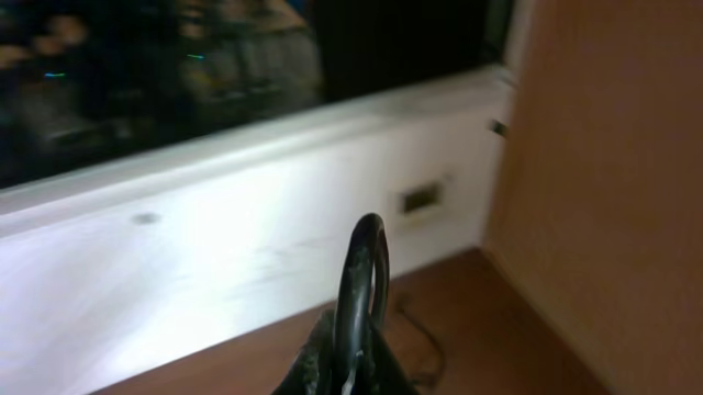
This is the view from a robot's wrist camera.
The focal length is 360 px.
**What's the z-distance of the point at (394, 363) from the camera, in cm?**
6.5cm.

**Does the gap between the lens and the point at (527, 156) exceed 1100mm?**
No.

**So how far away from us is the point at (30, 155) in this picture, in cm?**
41.5cm.

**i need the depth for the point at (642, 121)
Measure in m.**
0.422m.

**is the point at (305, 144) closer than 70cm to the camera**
Yes.

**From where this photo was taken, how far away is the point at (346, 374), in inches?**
2.7in.

